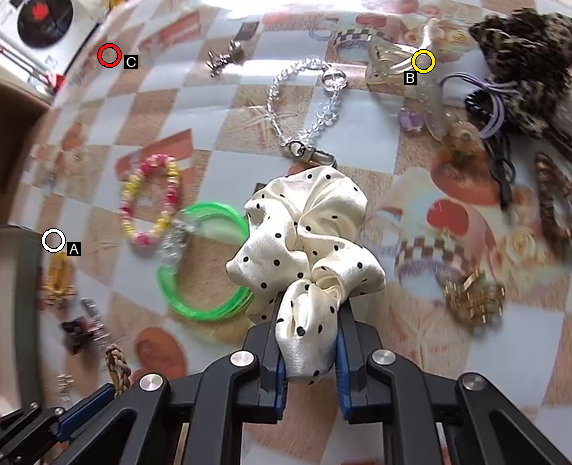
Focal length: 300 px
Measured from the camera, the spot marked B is sixteen centimetres away.
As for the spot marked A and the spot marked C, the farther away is the spot marked C.
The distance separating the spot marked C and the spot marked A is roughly twenty-six centimetres.
